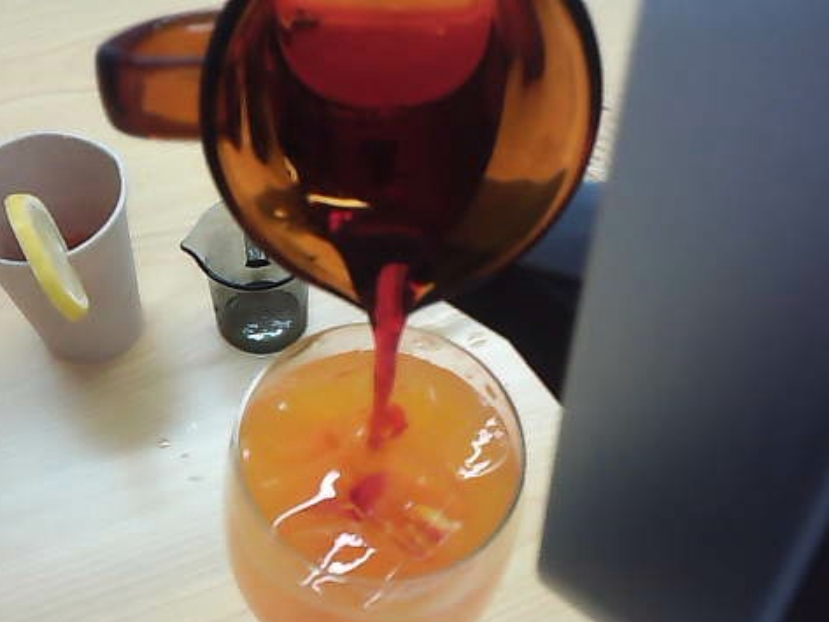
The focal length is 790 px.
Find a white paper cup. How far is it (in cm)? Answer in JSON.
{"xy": [76, 176], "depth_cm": 37.2}
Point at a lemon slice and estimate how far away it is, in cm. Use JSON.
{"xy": [37, 235], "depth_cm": 30.1}
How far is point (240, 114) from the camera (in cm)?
12.8
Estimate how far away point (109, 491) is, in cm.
38.0
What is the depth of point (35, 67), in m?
0.518
